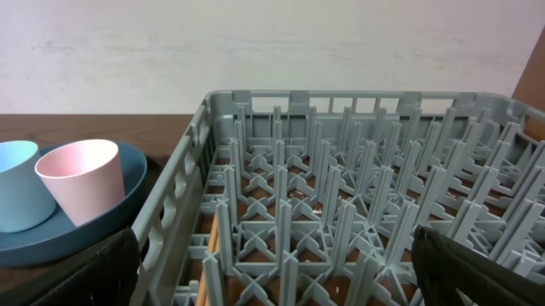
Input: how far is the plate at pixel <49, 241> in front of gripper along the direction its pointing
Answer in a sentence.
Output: The remaining forward travel before the fingers are even with the plate at pixel <49, 241> is 11.7 centimetres.
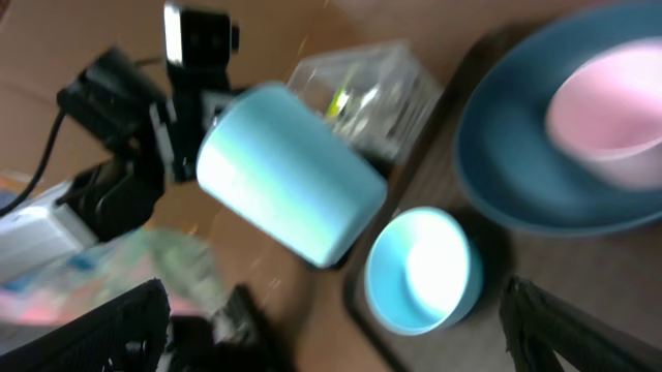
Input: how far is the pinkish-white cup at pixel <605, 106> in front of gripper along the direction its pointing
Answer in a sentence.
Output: The remaining forward travel before the fingers are even with the pinkish-white cup at pixel <605, 106> is 16.1 centimetres.
